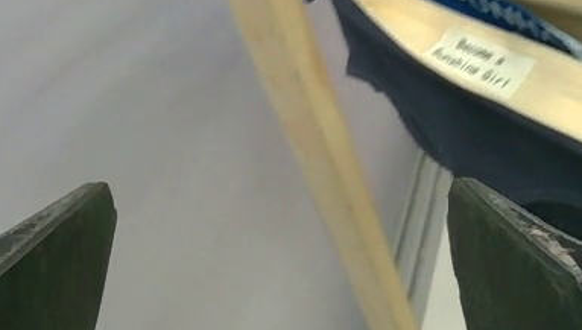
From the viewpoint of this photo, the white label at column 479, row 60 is 36 centimeters away.
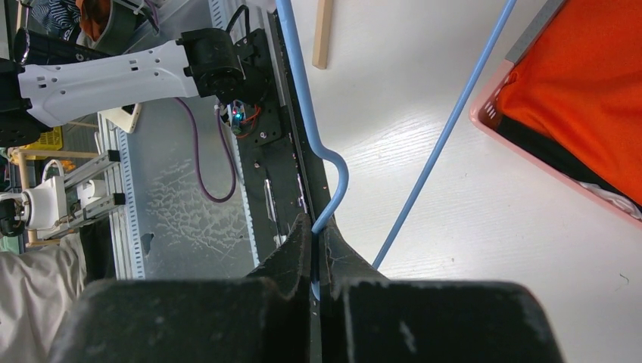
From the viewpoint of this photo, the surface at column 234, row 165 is 59 centimeters away.
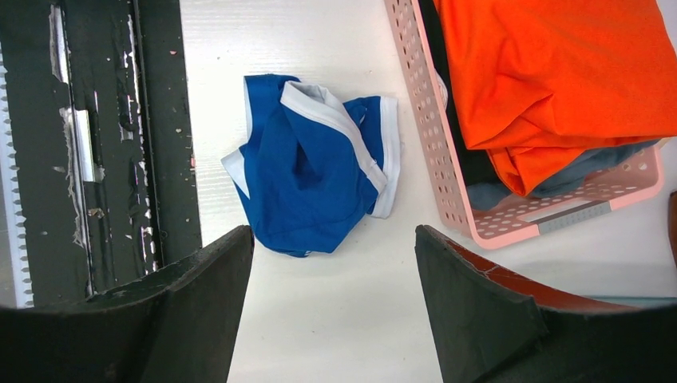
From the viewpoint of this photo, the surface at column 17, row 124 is 32 centimeters away.
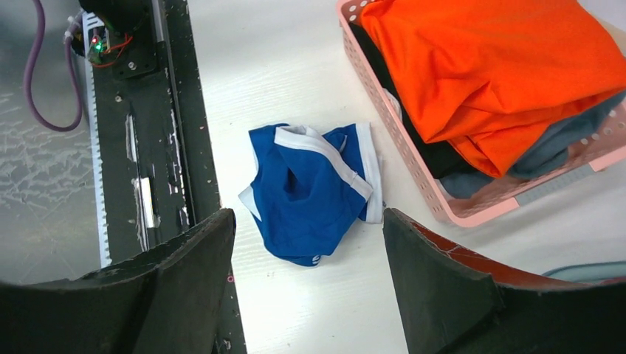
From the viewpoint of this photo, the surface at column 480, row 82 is 32 centimeters away.
